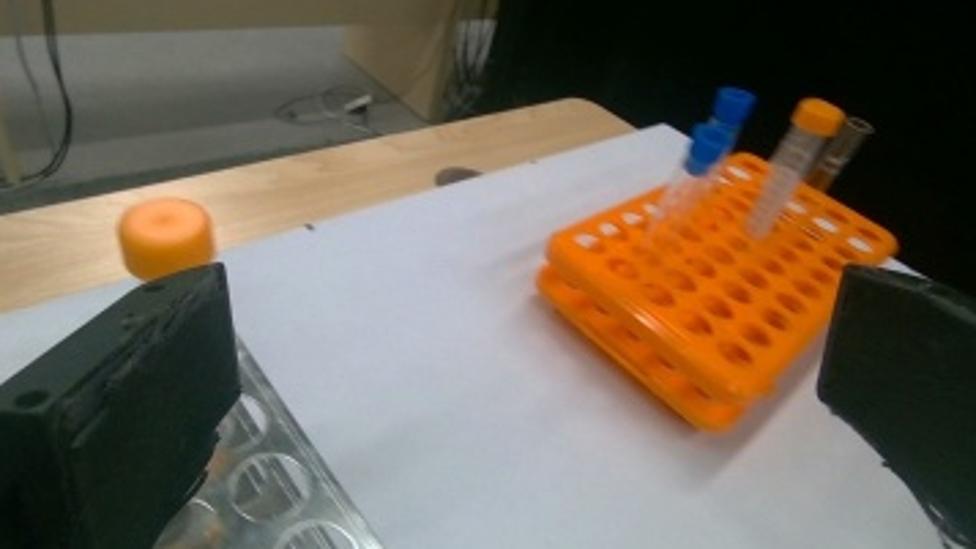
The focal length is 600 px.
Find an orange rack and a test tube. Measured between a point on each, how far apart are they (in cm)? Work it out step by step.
Orange rack: pixel (703, 312), depth ≈ 29.0 cm
Test tube: pixel (816, 118), depth ≈ 30.7 cm
Gap across the image ≈ 12.0 cm
Depth gap = 30.7 − 29.0 = 1.7 cm
Straight-line distance = √(gap across the image² + depth gap²) = √(12.0² + 1.7²) = 12.1 cm
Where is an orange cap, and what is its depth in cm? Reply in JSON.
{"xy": [165, 225], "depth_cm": 14.1}
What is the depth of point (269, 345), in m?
0.28
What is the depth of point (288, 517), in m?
0.15
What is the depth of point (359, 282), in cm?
32.6
